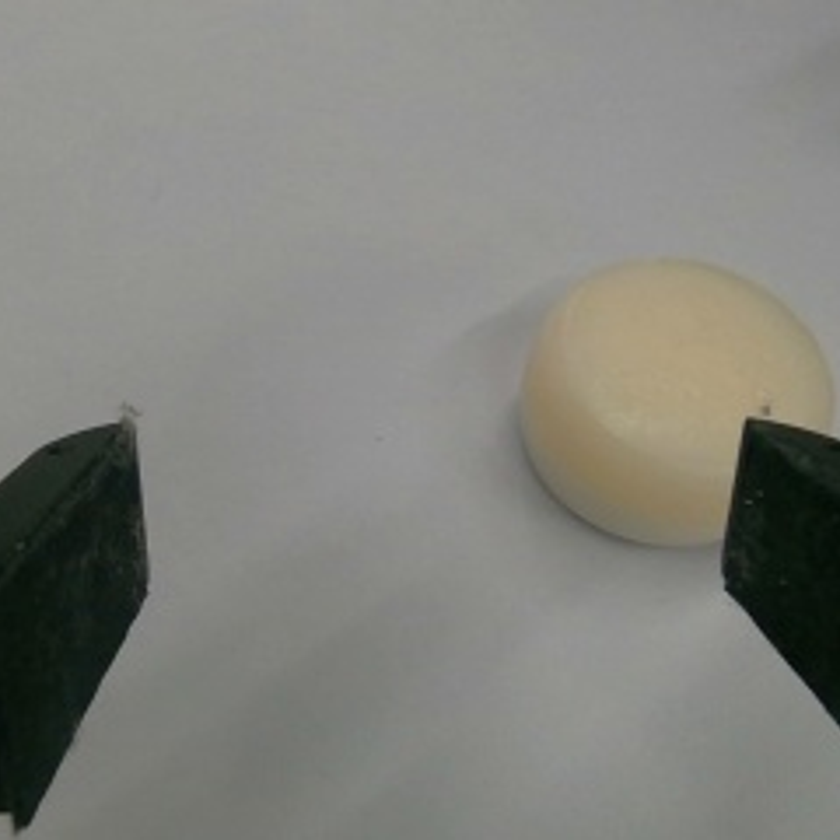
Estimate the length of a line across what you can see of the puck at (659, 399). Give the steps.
True span ~ 6.7 cm
Opposite edges: (560, 500), (767, 292)
Span in pixels = sqrt((767 - 560)**2 + (500 - 292)**2) = 293 px
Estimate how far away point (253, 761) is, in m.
0.149
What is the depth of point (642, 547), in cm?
17.6
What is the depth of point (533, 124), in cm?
26.4
